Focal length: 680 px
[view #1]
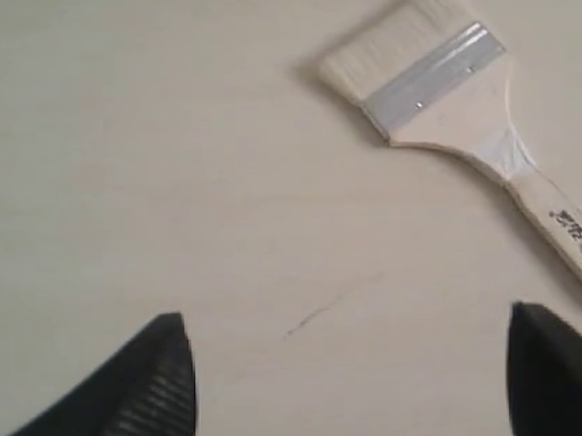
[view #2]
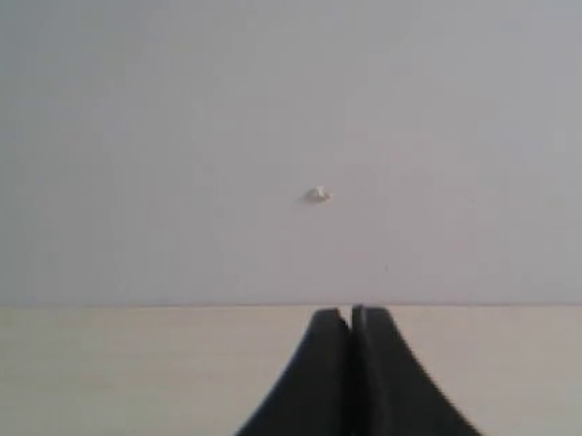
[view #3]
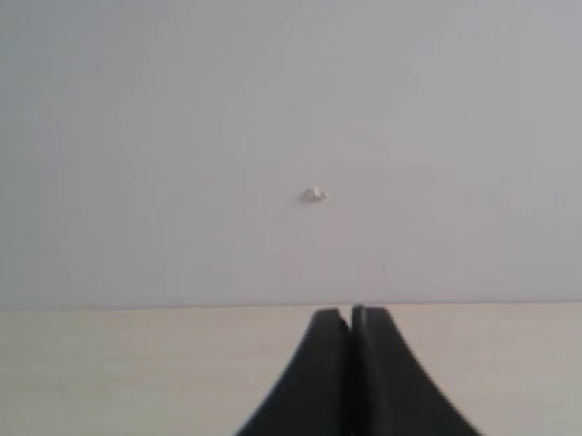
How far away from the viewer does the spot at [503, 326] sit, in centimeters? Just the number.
72

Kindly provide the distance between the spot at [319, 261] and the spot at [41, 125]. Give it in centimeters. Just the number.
30

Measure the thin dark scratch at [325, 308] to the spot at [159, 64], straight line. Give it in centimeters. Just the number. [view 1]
19

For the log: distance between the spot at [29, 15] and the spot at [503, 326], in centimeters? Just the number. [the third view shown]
55

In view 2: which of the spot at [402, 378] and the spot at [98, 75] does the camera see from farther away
spot at [98, 75]

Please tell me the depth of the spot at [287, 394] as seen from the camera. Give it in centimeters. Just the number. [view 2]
9

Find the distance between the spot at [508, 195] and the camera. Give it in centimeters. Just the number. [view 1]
39

